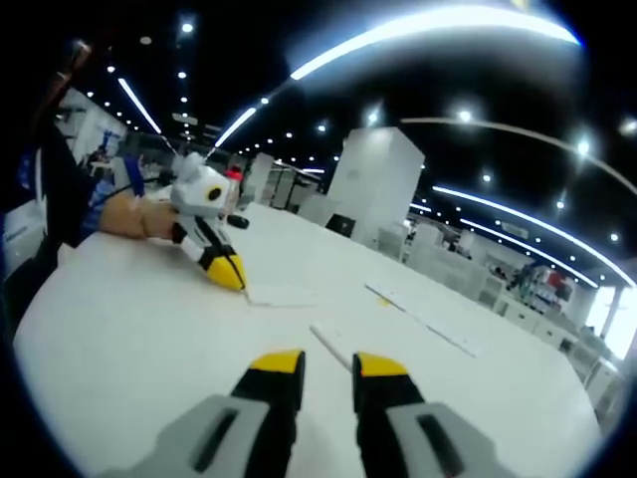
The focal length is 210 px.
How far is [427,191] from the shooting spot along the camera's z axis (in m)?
4.650

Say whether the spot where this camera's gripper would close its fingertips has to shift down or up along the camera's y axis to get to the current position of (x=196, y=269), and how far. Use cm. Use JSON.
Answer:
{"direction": "up", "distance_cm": 2.9}

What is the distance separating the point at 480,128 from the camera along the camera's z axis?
2.018 metres

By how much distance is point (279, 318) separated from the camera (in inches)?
9.25

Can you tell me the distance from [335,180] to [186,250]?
3.489 m

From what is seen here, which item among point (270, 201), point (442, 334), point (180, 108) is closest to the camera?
point (442, 334)

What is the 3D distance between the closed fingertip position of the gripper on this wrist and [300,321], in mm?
128

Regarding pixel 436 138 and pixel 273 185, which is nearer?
pixel 436 138

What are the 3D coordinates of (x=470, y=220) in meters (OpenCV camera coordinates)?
(3.721, -0.808, 4.425)

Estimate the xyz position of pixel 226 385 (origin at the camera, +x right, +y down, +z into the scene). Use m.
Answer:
(-0.073, 0.098, 0.118)

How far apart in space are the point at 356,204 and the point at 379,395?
10.354 feet

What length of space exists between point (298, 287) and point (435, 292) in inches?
18.70

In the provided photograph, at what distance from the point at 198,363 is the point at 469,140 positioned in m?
3.797

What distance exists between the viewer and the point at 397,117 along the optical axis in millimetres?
2661

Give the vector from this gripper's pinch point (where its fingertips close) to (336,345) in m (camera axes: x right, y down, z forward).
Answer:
(0.001, 0.046, 0.085)

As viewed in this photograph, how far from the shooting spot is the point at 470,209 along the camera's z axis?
14.420ft

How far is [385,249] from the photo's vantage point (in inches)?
106.33

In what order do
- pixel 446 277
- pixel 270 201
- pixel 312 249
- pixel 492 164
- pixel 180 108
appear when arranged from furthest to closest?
pixel 270 201 > pixel 180 108 > pixel 492 164 > pixel 446 277 > pixel 312 249

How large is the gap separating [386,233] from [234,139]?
5182mm

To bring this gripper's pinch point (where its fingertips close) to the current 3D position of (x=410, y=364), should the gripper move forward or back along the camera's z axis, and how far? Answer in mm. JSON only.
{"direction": "forward", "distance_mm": 83}

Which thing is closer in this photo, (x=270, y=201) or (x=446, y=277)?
(x=446, y=277)

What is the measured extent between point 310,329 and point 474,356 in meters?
0.281

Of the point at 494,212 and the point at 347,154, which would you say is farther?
the point at 494,212

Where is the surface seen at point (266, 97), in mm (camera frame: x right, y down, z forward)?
(-1074, -2805, 2920)

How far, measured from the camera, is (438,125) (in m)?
2.482

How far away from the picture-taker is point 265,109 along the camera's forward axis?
349.6 centimetres

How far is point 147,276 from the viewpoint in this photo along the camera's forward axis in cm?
19.8
